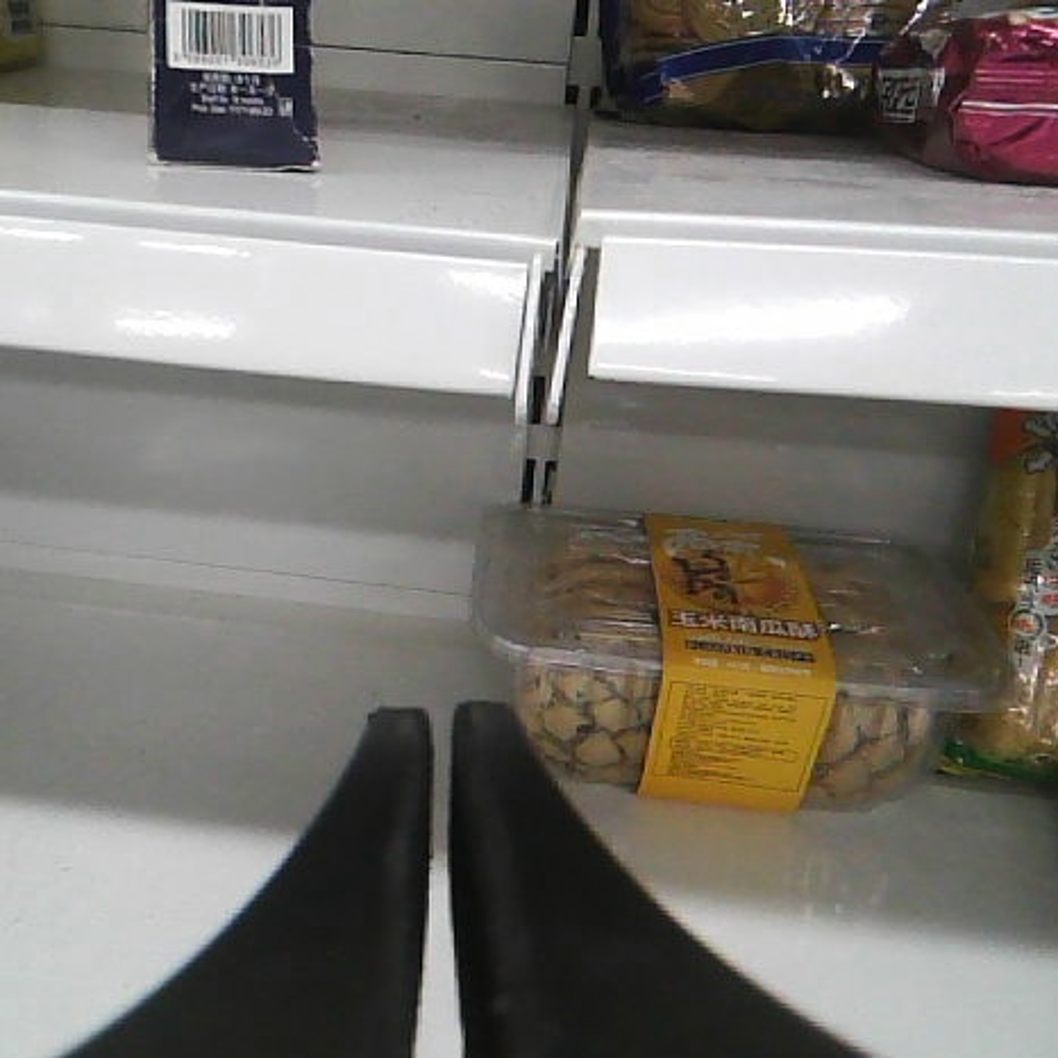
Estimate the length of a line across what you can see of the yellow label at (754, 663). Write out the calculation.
Real size: about 7.3 cm
Edge pixels: (662, 661), (835, 666)
Size in pixels = sqrt((835 - 662)^2 + (666 - 661)^2) = 173 px
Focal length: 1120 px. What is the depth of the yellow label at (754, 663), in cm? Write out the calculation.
Distance = focal length * real size / size in pixels = 1120 * 7.3 / 173 = 47.3 cm
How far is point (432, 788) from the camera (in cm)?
9.8
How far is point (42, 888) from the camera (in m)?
0.466
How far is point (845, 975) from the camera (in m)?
0.446
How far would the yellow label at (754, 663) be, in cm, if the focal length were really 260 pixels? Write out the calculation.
Distance = focal length * real size / size in pixels = 260 * 7.3 / 173 = 11.0 cm
